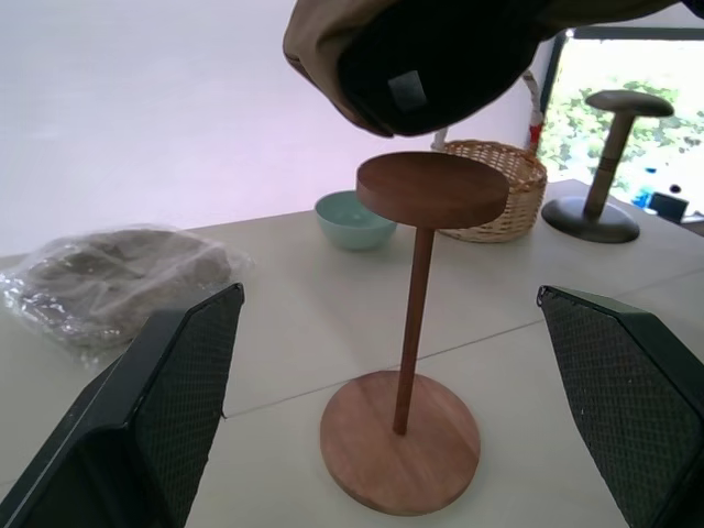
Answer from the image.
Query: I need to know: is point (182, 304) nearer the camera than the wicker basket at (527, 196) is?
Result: yep
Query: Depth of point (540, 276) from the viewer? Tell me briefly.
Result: Somewhere near 60.5 cm.
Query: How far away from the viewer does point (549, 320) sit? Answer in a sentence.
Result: It's roughly 10.4 cm from the lens.
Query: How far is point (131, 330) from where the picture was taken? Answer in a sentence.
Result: I'd estimate 41.1 cm.
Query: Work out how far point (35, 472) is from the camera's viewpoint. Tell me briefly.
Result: 5.4 cm, roughly.
